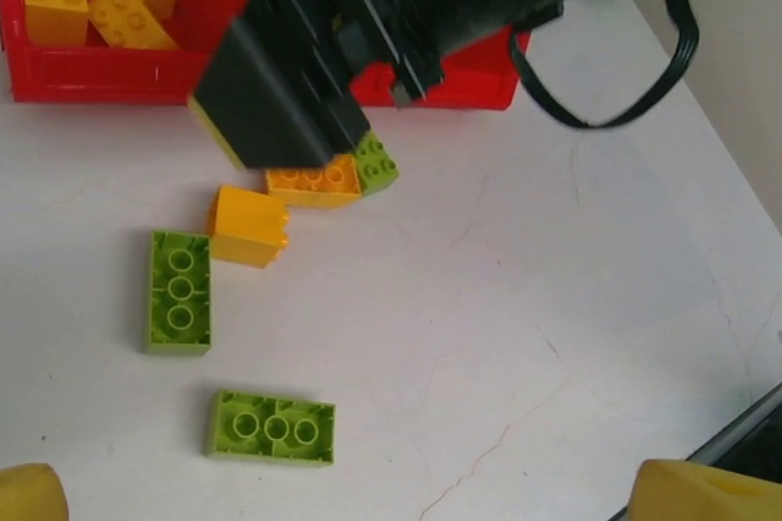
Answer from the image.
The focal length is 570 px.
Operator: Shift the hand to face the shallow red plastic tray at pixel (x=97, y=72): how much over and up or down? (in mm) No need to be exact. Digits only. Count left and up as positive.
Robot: (+132, +42)
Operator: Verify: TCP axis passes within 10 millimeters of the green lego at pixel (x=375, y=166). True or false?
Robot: false
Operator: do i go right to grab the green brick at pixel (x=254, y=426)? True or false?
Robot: false
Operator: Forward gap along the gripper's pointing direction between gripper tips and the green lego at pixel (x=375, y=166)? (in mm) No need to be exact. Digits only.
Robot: 311
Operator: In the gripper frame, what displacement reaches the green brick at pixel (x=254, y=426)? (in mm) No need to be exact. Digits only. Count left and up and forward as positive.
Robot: (+44, -118, +156)
